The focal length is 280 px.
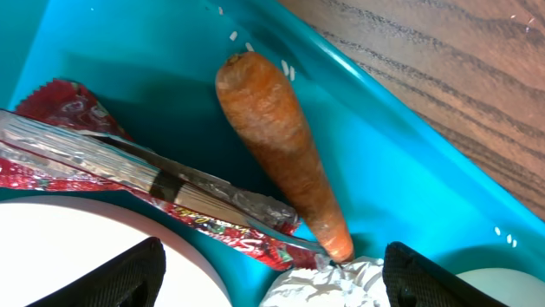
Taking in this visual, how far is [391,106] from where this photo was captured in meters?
0.120

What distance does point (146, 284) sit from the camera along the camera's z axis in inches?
3.29

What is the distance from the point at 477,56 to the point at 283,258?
13.4 centimetres

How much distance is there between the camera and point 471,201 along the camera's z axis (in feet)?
0.511

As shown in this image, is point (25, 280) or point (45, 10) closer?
point (45, 10)

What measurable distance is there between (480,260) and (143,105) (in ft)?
0.705

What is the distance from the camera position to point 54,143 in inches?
3.78

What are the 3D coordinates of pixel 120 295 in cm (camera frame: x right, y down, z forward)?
(-3.8, 3.6, 7.1)

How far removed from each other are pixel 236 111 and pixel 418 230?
0.131m

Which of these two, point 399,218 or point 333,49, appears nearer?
point 333,49

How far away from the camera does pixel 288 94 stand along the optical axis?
0.107 metres

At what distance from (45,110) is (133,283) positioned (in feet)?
0.257

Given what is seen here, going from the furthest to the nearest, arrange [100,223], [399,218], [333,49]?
1. [399,218]
2. [100,223]
3. [333,49]

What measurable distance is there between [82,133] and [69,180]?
0.061 feet

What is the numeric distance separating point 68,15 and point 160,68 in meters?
0.041

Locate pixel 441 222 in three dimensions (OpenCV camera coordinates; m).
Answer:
(0.099, 0.040, 0.163)

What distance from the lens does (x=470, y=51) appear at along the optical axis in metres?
0.129

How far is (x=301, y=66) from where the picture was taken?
0.124m

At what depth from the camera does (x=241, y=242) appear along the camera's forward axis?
0.138m

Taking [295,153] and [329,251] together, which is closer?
[295,153]

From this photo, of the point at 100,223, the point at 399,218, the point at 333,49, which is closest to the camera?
the point at 333,49

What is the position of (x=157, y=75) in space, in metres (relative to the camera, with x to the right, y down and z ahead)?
(-0.051, -0.035, 0.125)

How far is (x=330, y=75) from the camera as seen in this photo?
0.398 ft
